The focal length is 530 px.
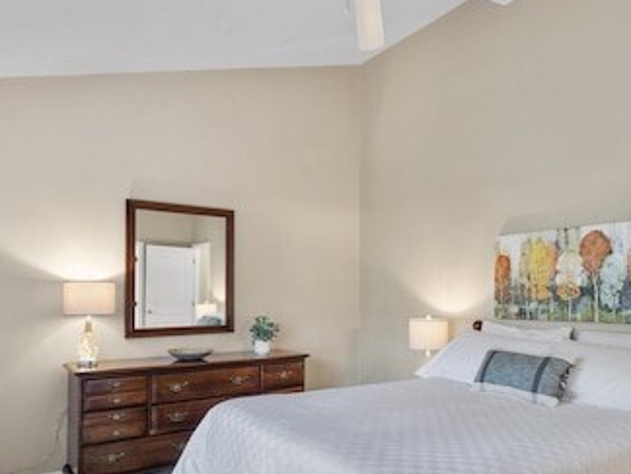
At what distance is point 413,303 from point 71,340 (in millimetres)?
2500

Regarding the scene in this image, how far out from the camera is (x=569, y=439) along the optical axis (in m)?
1.78

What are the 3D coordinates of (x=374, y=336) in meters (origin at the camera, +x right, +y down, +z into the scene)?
(0.55, 0.91, 4.66)

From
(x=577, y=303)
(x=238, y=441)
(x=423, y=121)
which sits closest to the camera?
(x=238, y=441)

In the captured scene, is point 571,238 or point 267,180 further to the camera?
point 267,180

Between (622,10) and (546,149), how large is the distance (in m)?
0.84

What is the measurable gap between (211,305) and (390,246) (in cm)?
157

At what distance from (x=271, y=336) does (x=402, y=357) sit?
3.64 ft

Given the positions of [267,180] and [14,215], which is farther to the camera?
[267,180]

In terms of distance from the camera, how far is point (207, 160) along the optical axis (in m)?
4.34

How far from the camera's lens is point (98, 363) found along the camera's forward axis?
3623 mm

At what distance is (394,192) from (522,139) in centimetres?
134

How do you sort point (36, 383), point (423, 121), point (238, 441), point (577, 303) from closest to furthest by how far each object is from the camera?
point (238, 441) < point (577, 303) < point (36, 383) < point (423, 121)

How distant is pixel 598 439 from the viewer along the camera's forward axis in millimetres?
1783

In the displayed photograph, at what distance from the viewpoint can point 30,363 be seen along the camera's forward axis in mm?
3634

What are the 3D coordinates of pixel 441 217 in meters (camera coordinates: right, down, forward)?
(1.01, -0.14, 4.11)

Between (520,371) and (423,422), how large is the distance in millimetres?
759

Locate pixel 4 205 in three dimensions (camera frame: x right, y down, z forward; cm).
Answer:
(-190, -16, 367)

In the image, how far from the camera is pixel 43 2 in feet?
9.30

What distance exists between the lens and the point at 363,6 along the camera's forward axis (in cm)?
216

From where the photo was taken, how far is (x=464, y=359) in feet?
10.1

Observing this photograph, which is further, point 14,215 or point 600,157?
point 14,215

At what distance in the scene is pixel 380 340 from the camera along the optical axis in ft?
15.0
